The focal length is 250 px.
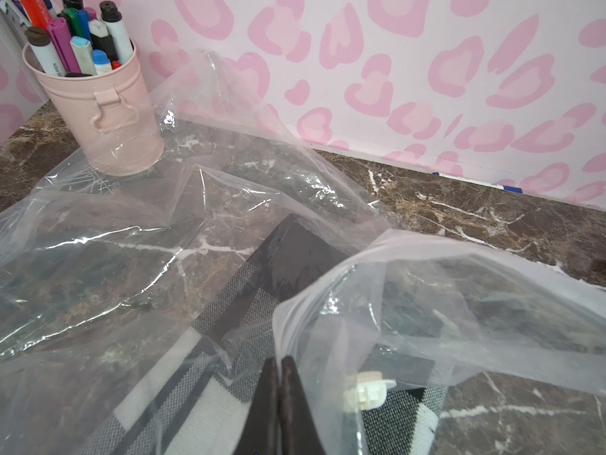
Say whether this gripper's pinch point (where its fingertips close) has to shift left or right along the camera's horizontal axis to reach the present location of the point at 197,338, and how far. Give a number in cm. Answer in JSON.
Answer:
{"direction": "left", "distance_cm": 9.1}

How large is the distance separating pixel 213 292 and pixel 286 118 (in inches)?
10.43

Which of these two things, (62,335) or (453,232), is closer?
(62,335)

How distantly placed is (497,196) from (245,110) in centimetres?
40.4

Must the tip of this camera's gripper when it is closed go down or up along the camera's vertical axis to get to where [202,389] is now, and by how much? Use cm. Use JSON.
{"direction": "down", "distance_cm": 8.0}

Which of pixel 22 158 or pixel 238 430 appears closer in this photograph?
pixel 238 430

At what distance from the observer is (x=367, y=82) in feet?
1.131

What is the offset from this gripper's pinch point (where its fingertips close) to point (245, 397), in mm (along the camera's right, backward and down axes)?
(-41, -119, 86)

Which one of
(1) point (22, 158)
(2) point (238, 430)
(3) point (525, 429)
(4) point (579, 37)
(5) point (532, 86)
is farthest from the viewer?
(5) point (532, 86)

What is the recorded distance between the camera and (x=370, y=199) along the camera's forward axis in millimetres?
359

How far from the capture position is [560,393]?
0.910ft

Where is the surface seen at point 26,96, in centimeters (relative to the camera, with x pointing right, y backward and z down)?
(-40.1, -33.1, -17.8)

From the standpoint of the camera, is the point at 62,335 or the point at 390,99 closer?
the point at 62,335

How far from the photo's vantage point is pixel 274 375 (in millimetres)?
83

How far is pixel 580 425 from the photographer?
0.869ft

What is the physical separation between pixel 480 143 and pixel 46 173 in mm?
582

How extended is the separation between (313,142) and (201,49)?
0.645 feet

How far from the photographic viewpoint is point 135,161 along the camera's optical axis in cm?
28.8

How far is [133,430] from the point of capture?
0.611 feet

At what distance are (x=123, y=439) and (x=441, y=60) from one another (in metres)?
0.476

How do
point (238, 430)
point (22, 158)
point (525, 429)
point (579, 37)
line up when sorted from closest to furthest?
1. point (238, 430)
2. point (525, 429)
3. point (22, 158)
4. point (579, 37)

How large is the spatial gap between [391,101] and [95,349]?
1.418ft

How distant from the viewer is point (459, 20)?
0.292 metres

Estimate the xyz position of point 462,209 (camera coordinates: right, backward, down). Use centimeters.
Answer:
(22.4, -38.6, -2.4)

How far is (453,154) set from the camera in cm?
42.2

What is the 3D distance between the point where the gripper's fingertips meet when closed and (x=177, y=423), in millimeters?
165

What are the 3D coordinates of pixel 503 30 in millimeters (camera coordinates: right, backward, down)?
(215, -297, -200)
